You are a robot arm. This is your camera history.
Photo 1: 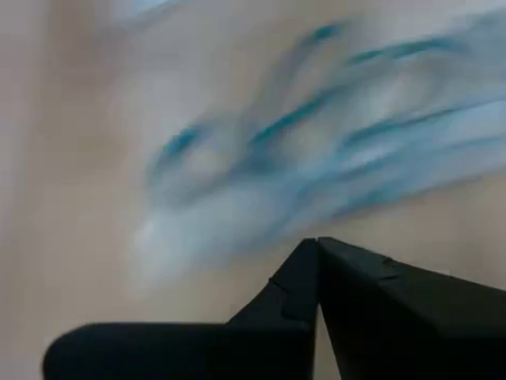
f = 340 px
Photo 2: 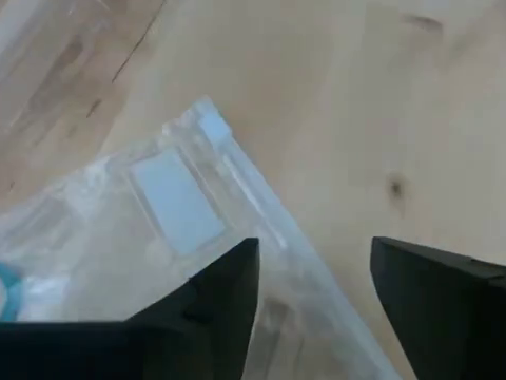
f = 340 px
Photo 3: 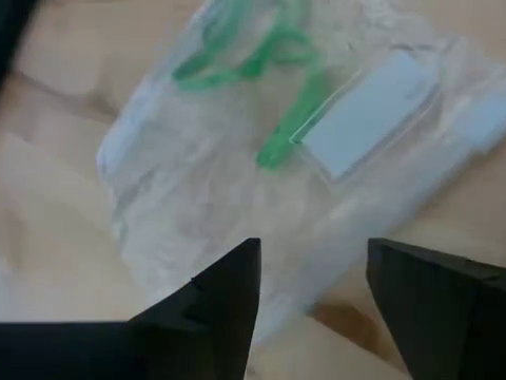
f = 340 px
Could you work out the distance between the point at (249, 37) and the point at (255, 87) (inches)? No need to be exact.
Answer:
They're about 1 in apart.
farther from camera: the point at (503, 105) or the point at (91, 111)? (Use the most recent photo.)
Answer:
The farther one is the point at (91, 111).
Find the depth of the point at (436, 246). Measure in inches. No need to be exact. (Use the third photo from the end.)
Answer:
That's 4 in.
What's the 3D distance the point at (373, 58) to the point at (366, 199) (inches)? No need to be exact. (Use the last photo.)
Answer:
Looks like 2 in.
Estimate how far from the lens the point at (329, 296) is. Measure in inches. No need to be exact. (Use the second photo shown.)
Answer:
I'd say 5 in.
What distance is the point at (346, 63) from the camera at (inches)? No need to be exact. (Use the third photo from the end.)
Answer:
Roughly 5 in.
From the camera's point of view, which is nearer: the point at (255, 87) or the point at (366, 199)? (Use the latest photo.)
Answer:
The point at (366, 199) is nearer.
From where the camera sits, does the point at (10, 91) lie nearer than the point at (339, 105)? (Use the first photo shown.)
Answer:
No.
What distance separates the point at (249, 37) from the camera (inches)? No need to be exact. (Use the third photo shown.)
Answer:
Depth: 6 in.
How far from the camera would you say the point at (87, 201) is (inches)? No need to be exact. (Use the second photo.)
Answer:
6 in or so.
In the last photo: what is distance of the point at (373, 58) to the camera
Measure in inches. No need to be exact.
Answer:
5 in or so.
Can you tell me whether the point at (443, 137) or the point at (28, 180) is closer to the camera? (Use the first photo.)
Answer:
The point at (443, 137), I think.
